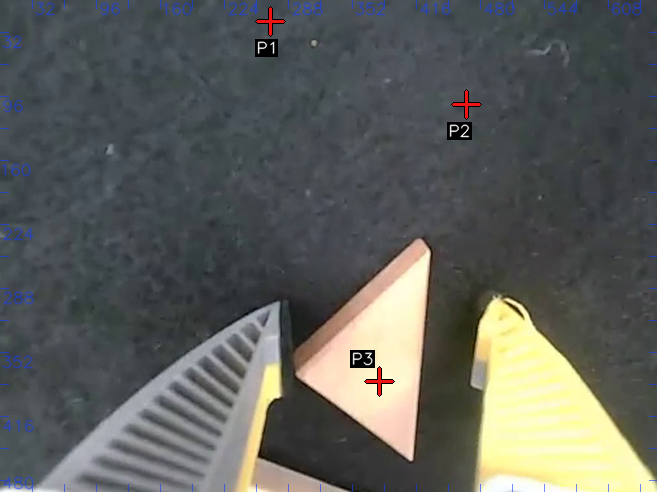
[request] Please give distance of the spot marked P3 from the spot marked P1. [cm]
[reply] 8
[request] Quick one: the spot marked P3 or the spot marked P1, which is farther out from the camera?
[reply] spot marked P3
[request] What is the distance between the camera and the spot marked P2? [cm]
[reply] 12
